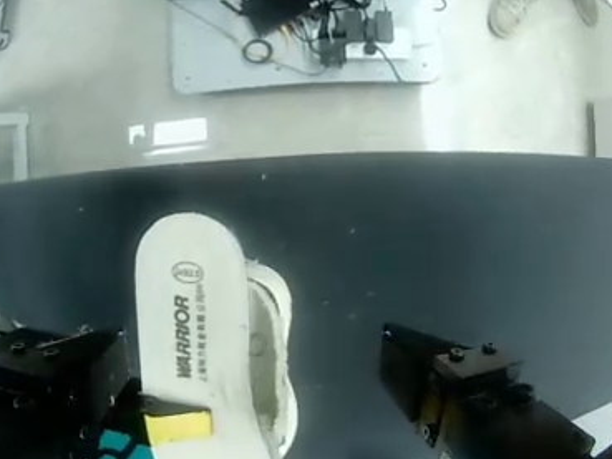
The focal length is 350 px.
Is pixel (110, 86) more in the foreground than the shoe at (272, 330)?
no

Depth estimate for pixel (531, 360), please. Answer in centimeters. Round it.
35 centimeters

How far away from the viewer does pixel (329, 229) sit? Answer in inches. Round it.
13 inches

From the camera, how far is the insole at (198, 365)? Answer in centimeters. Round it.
18 centimeters

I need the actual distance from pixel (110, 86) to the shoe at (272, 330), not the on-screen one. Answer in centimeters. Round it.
111 centimeters

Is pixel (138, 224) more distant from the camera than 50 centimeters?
no

